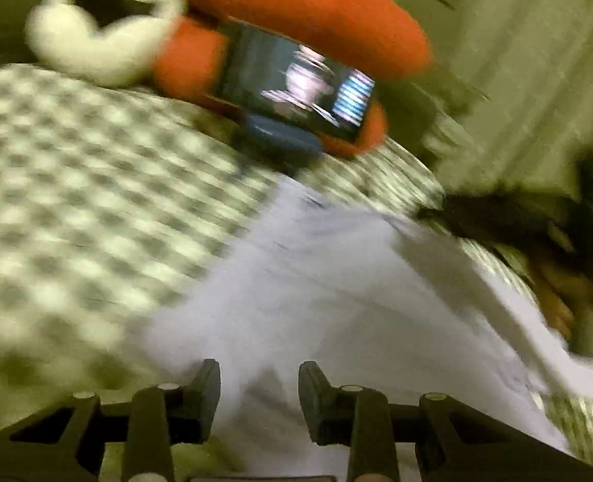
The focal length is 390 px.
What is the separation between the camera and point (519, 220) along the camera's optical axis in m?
0.265

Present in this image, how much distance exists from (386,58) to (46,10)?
1.274ft

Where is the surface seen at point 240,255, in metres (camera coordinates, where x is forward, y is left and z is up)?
(0.266, 0.039, -0.010)

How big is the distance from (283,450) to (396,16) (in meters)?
0.477

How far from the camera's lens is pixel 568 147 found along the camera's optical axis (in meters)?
1.600

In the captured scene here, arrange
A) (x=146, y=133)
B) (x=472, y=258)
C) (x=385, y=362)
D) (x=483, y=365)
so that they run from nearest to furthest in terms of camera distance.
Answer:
1. (x=385, y=362)
2. (x=483, y=365)
3. (x=146, y=133)
4. (x=472, y=258)

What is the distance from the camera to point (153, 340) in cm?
18.3

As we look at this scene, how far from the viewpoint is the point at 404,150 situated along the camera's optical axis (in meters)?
0.701

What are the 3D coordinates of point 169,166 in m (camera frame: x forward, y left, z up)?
(0.311, 0.106, 0.065)

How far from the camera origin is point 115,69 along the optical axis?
1.140ft

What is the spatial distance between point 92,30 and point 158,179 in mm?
224

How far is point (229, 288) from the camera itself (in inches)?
9.30

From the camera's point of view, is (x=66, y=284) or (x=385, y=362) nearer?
(x=66, y=284)

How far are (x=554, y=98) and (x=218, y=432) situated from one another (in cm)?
212.0

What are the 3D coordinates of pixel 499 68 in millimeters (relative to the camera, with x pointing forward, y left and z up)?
(1617, -1036, 890)

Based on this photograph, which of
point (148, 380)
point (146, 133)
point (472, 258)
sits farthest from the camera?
point (472, 258)

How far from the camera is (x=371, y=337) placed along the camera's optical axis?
247 millimetres

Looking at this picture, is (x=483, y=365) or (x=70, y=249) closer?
(x=70, y=249)

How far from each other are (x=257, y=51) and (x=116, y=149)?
150 mm

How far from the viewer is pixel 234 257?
0.262 metres

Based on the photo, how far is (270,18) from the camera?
370 millimetres

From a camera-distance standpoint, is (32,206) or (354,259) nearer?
(32,206)

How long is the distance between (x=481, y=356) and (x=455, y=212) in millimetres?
122
